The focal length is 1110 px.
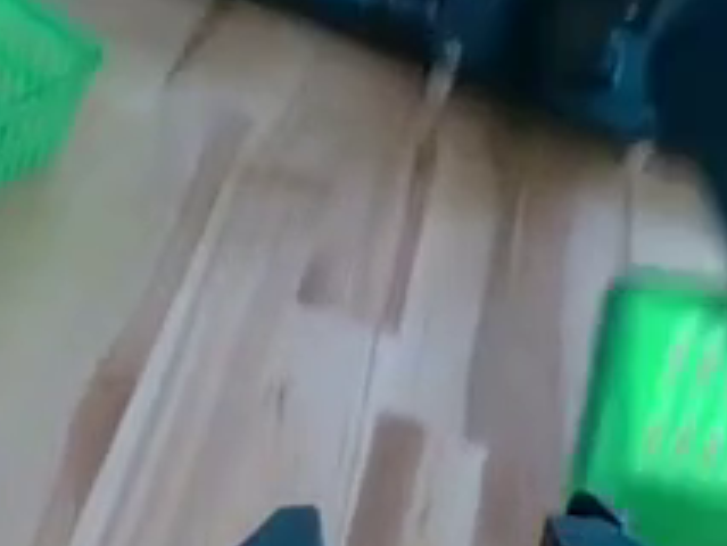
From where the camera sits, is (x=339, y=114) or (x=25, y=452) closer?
(x=25, y=452)

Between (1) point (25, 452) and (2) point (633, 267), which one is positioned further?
(2) point (633, 267)

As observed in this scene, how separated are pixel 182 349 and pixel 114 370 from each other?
28mm

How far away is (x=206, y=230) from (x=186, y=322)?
0.051 m

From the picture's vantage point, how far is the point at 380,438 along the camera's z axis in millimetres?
413

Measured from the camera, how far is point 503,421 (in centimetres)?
43.6

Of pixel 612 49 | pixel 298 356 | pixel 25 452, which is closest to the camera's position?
pixel 25 452

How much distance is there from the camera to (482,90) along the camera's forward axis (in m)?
0.579

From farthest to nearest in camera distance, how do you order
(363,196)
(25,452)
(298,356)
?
(363,196)
(298,356)
(25,452)

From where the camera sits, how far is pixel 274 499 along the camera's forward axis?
38.2cm

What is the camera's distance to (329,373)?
0.427 meters

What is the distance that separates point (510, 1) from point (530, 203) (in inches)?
4.15

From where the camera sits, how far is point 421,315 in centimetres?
46.1

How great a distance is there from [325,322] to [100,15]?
20.1 cm

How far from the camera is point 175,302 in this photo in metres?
0.429

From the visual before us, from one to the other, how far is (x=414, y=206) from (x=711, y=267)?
0.150 meters

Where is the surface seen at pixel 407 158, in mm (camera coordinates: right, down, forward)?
(20, -52, 527)

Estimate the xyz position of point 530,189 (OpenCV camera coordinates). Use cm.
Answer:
(7.9, -3.9, 53.8)

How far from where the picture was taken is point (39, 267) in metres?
0.422

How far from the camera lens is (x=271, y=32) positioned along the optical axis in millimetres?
563

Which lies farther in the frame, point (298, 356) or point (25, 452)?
point (298, 356)

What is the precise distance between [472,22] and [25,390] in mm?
300

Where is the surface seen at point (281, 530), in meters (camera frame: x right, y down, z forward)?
(-0.007, 0.023, 0.097)
